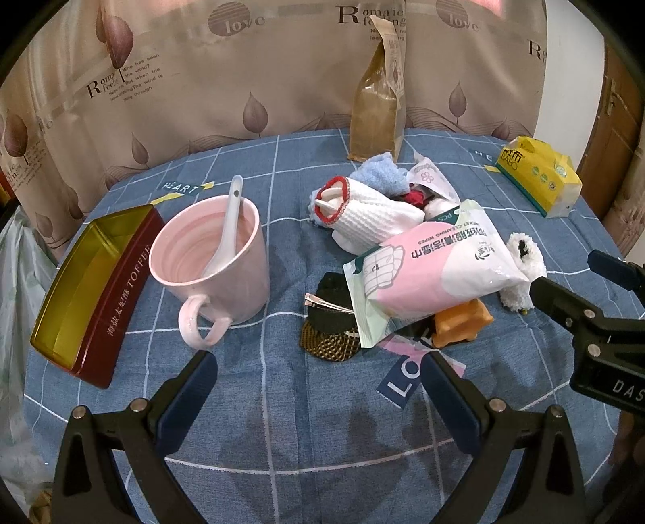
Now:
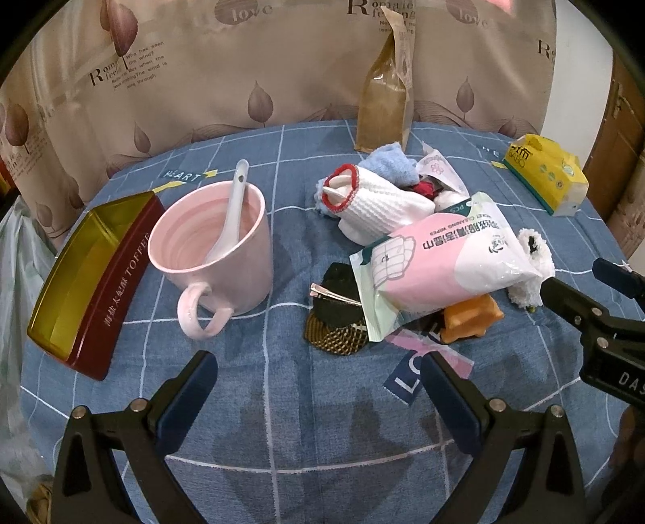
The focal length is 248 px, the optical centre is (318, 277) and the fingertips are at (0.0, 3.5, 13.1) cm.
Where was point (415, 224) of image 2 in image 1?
[404, 233]
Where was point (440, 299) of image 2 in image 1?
[428, 306]
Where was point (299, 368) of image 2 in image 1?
[295, 374]
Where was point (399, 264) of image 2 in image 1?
[389, 273]
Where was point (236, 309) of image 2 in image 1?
[235, 319]
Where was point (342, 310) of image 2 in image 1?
[336, 318]
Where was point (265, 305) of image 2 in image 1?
[262, 314]
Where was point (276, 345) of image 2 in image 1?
[273, 353]
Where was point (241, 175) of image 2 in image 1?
[236, 190]
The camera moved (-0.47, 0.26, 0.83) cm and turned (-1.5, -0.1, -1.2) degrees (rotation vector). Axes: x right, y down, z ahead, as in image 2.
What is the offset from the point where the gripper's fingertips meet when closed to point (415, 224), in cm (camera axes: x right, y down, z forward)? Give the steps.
Match in image 1: (404, 233)
Lens distortion: small
With the camera's turn undone = (404, 233) rotated by (1.5, 0.1, 1.2) degrees = (406, 228)
Parallax in x = 406 − 415 = -9 px, too small to triangulate
Depth by eye ≈ 17.8 cm
Right of the camera ≈ 7.5 cm
Down from the camera ≈ -4.1 cm
From the fingertips = (right, down, depth) − fingertips = (7.5, -4.1, 17.8) − (0.0, 3.5, 13.1) = (7.5, -7.6, 4.7) cm
If I closed now, would that point be between the fingertips? no
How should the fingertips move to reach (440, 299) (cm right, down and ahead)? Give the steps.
Match in image 1: (428, 306)
Lens distortion: too large to triangulate
Depth by eye ≈ 14.2 cm
Right of the camera ≈ 7.7 cm
Down from the camera ≈ 1.4 cm
From the fingertips = (right, down, depth) − fingertips = (7.7, 1.4, 14.2) − (0.0, 3.5, 13.1) = (7.7, -2.1, 1.1) cm
If I closed now, would that point be between the fingertips? no
